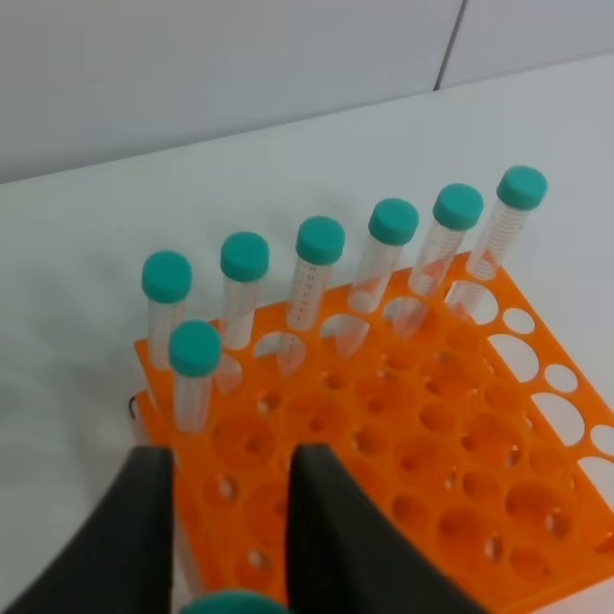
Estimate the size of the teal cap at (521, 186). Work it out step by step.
Real span ≈ 2.0 cm
Edge pixels: (502, 177), (542, 197)
Span in pixels = √((542 − 502)² + (197 − 177)²) = 45 px
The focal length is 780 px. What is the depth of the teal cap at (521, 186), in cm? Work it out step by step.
Depth = focal length × real span ÷ span in pixels = 780 × 2.0 ÷ 45 = 34.7 cm
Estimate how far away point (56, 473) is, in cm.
38.9
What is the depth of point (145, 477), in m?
0.108
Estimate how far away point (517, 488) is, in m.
0.361
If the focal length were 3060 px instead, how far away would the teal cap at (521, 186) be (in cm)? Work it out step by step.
Depth = focal length × real span ÷ span in pixels = 3060 × 2.0 ÷ 45 = 136.0 cm
